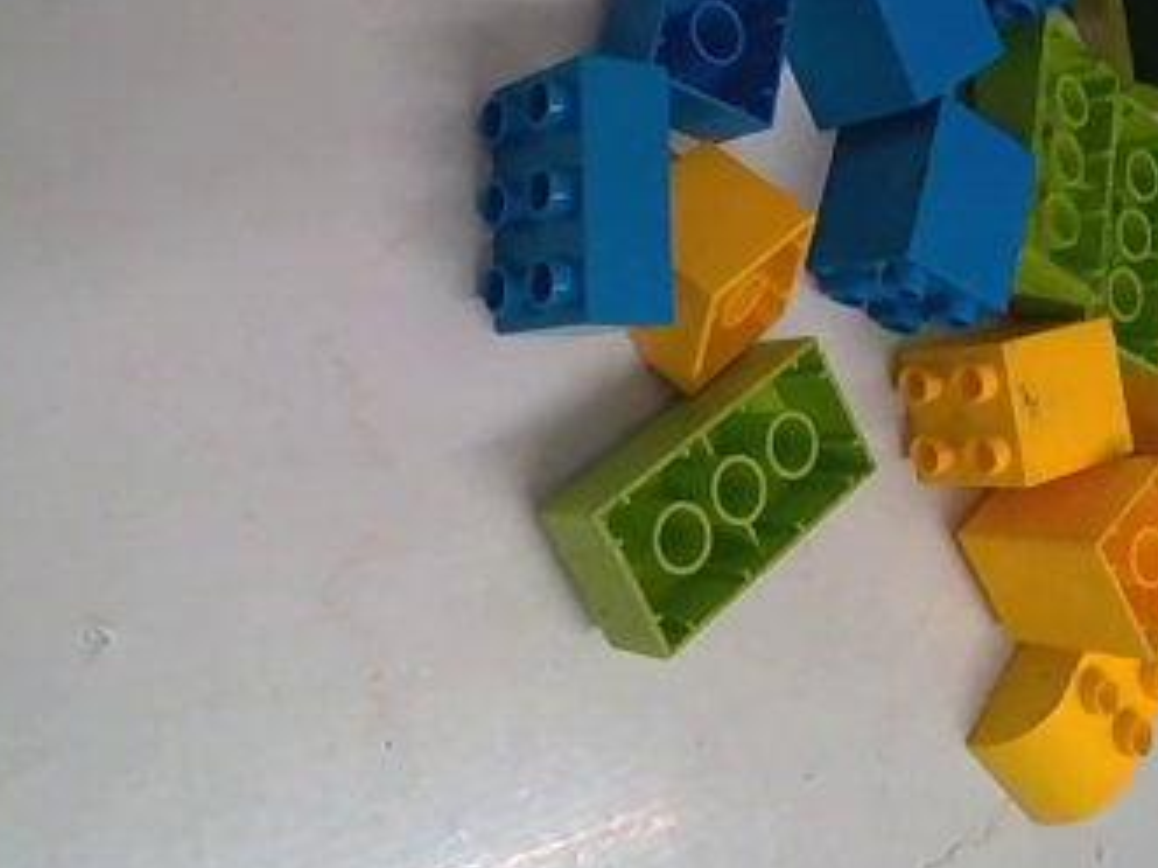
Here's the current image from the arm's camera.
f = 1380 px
In camera terms, the target is the blue brick seen at <579, 211>: what left/right, up/down and forward/back move should the lime green brick seen at <1152, 152> make to get there?
left 14.2 cm, down 1.9 cm and back 9.9 cm

Suppose the fingers open to 7 cm. Is the blue brick seen at <579, 211> narrow enough to slip between them? Return a boolean.
true

